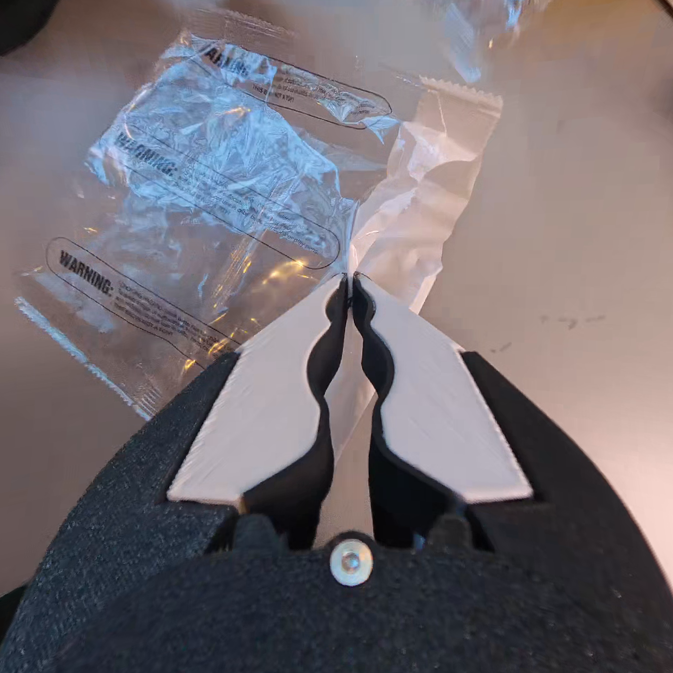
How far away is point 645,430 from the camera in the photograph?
0.564 feet

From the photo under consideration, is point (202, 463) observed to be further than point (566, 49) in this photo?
No

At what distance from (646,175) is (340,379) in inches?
8.37

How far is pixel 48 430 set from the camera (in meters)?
0.188

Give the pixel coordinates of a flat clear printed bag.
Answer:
(206,176)

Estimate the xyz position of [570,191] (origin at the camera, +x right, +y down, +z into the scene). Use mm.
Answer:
(135, -84, 207)

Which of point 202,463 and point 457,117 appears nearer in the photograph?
point 202,463

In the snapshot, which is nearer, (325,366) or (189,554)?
(189,554)

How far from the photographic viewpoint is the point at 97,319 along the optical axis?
0.202m

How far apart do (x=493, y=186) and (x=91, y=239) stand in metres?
0.228

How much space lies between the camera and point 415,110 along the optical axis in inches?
8.97

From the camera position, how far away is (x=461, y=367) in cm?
9.0

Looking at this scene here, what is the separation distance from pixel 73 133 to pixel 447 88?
0.234 metres

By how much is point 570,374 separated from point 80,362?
0.790 feet

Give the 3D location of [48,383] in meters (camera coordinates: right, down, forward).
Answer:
(-0.139, 0.022, 0.195)

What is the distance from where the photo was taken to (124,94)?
0.243 meters

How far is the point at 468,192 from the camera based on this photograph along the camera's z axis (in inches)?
8.28

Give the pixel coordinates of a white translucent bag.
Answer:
(437,166)

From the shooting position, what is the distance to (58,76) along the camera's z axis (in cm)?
24.9
